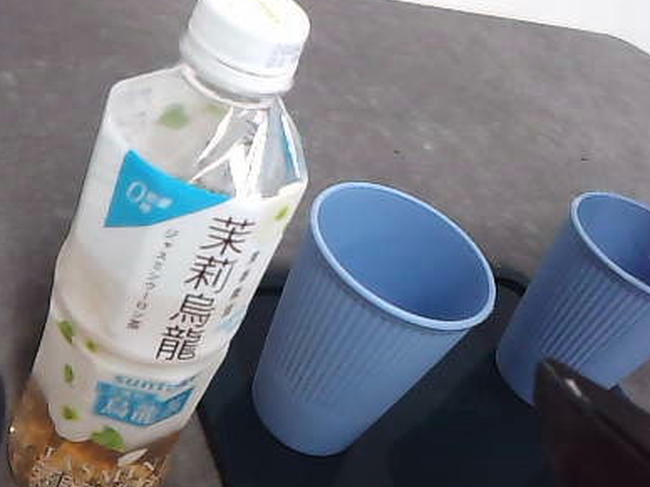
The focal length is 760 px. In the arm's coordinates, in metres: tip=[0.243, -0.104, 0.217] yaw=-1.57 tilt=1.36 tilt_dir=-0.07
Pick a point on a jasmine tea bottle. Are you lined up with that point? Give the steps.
Jasmine tea bottle: at (166, 302)
Where the gripper would land if lowered vertically: below the picture
Gap right in the picture: about -0.014 m
Gap up in the picture: about 0.083 m
Picture right, in the arm's axes = (cos(yaw), sin(yaw)) = (cos(-1.57), sin(-1.57)) = (0.001, -1.000)
Picture up, in the arm's axes = (-sin(yaw), cos(yaw)) = (1.000, 0.001)
Move = gap right * picture right + gap up * picture up = -0.014 * (0.001, -1.000) + 0.083 * (1.000, 0.001) = (0.083, 0.014) m
Goal = tip + move = (0.243, -0.104) + (0.083, 0.014) = (0.326, -0.090) m
Length of the move = sqrt(0.083^2 + 0.014^2) = 0.084 m
Lined up (within 0.02 m)? 0.084 >= 0.02, so no
